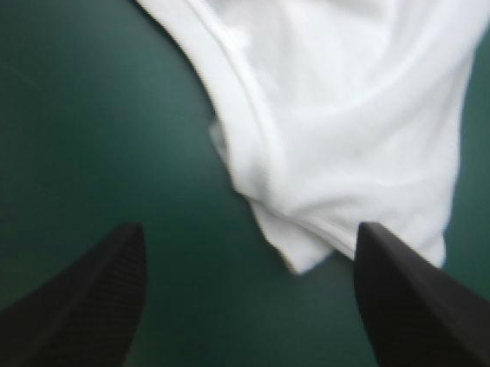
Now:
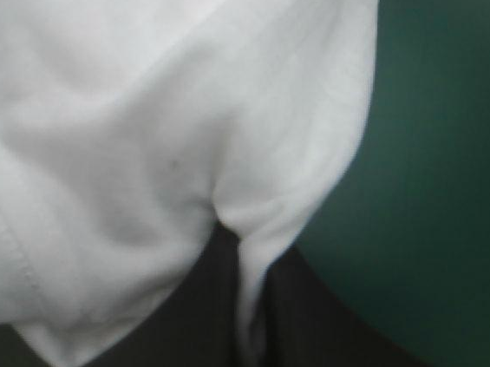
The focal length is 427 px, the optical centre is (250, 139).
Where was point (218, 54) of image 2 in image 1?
[388, 116]
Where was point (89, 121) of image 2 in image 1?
[323, 135]
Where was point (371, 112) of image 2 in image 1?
[457, 159]
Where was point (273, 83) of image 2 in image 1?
[411, 135]
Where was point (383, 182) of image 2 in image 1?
[458, 196]
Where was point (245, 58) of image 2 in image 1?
[400, 121]
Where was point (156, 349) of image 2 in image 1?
on the gripper
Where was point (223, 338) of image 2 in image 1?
on the gripper
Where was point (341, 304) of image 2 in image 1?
on the gripper
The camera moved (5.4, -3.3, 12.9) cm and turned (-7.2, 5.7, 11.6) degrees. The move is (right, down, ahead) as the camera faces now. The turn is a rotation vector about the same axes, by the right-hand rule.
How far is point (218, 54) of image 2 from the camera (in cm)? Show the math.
Same point in image 1: (388, 116)
Lens distortion: small
With the camera's turn undone = (388, 116) rotated by (7.2, -5.7, -11.6) degrees = (332, 40)
Disparity in x = 332 - 218 = 114 px
Pixels from centre = 332 - 250 = 82 px
Depth = (focal length · move right - pixels from centre · move ahead) / disparity = (427 · 5.4 - 82 · 12.9) / 114 = (2305.8 - 1057.8) / 114 = 1248 / 114 = 10.9 cm
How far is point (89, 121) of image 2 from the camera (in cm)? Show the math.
Same point in image 1: (323, 135)
Lens distortion: small
With the camera's turn undone = (323, 135) rotated by (7.2, -5.7, -11.6) degrees = (273, 71)
Disparity in x = 273 - 89 = 184 px
Pixels from centre = 273 - 250 = 23 px
Depth = (focal length · move right - pixels from centre · move ahead) / disparity = (427 · 5.4 - 23 · 12.9) / 184 = (2305.8 - 296.7) / 184 = 2009.1 / 184 = 10.9 cm
